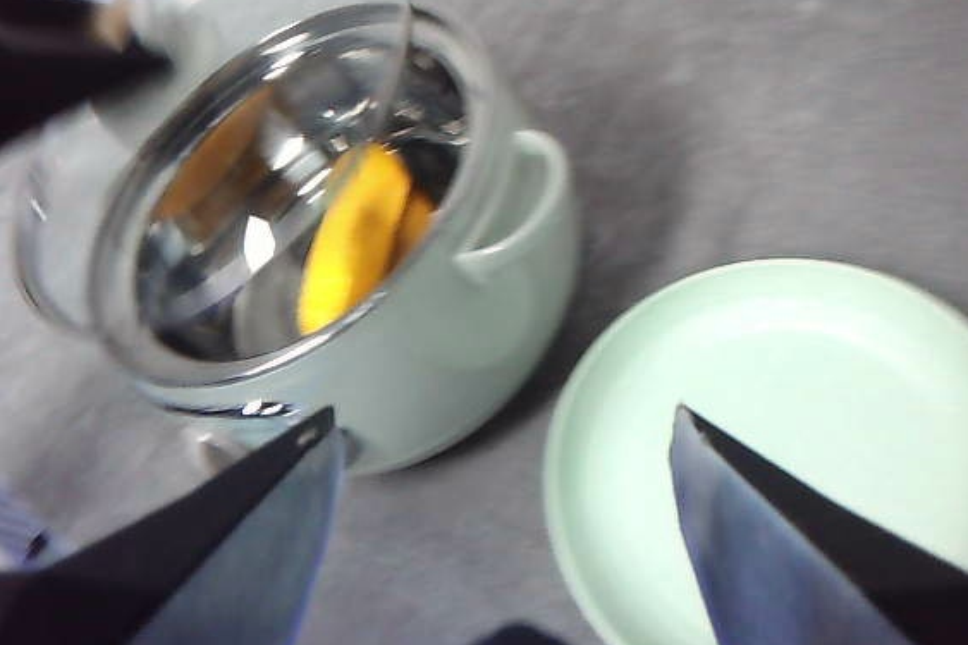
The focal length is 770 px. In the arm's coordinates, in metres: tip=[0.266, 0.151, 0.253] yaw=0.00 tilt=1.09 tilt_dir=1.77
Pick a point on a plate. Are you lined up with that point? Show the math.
Plate: at (803, 451)
Where the gripper would land, going straight down: below the image
Error right in the image ≈ 0.055 m
Error up in the image ≈ 0.093 m
Image right, in the arm's axes = (cos(yaw), sin(yaw)) = (cos(0.00), sin(0.00)) = (1.000, 0.000)
Image up, in the arm's axes = (-sin(yaw), cos(yaw)) = (0.000, 1.000)
Move = error right × image right + error up × image up = 0.055 × (1.000, 0.000) + 0.093 × (0.000, 1.000) = (0.055, 0.093) m
Target = tip + move = (0.266, 0.151) + (0.055, 0.093) = (0.321, 0.244) m
Distance to move = √(0.055² + 0.093²) = 0.108 m
Lined up (within 0.02 m)? 0.108 ≥ 0.02, so no
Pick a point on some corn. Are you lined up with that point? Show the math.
Corn: at (356, 236)
Where the gripper would land, going straight down: below the image
Error right in the image ≈ -0.144 m
Error up in the image ≈ 0.218 m
Image right, in the arm's axes = (cos(yaw), sin(yaw)) = (cos(0.00), sin(0.00)) = (1.000, 0.000)
Image up, in the arm's axes = (-sin(yaw), cos(yaw)) = (0.000, 1.000)
Move = error right × image right + error up × image up = -0.144 × (1.000, 0.000) + 0.218 × (0.000, 1.000) = (-0.144, 0.218) m
Target = tip + move = (0.266, 0.151) + (-0.144, 0.218) = (0.122, 0.369) m
Distance to move = √((-0.144)² + 0.218²) = 0.261 m
Lined up (within 0.02 m)? 0.261 ≥ 0.02, so no
